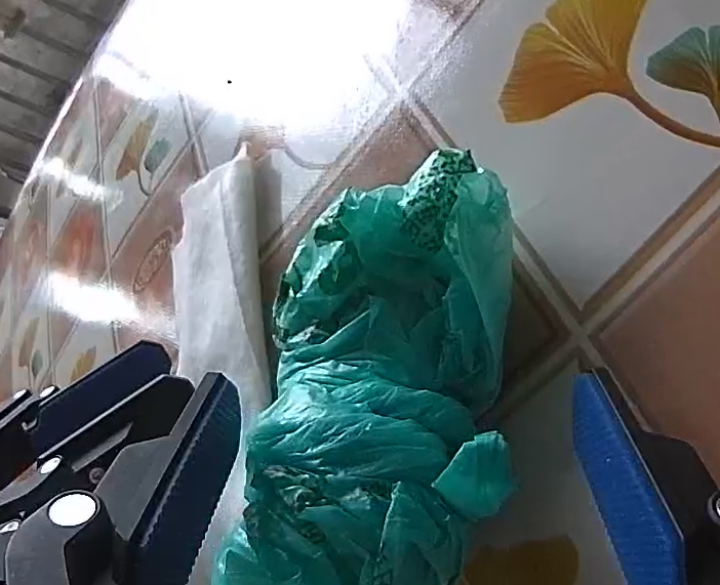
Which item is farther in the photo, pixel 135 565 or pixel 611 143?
pixel 611 143

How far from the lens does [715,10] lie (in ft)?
0.394

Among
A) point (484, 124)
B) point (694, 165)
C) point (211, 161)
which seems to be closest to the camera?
point (694, 165)

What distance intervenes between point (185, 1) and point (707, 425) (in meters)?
0.373

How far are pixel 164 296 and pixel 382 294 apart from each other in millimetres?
172

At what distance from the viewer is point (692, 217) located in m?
0.117

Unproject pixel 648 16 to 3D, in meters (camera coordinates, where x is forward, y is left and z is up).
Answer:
(0.132, -0.070, 0.067)

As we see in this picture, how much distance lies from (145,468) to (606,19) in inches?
5.68

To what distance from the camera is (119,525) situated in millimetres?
80

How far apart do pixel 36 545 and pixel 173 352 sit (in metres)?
0.195

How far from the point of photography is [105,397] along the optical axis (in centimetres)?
21.1

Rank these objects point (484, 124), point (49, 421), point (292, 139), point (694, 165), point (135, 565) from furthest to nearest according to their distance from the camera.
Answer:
point (292, 139)
point (49, 421)
point (484, 124)
point (694, 165)
point (135, 565)

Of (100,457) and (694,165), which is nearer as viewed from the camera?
(694,165)

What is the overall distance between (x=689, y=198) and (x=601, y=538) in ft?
0.242

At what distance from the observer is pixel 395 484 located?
0.114m

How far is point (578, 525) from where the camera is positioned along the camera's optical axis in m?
0.122

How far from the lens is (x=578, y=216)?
0.138 m

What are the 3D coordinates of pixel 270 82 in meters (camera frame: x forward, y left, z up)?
(0.253, 0.039, 0.087)

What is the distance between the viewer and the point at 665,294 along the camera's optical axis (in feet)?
0.390

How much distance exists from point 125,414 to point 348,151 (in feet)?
0.360

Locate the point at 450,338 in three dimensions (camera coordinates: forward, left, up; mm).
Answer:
(131, -19, -10)

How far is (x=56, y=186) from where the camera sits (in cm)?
46.7

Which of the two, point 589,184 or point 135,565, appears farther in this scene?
point 589,184
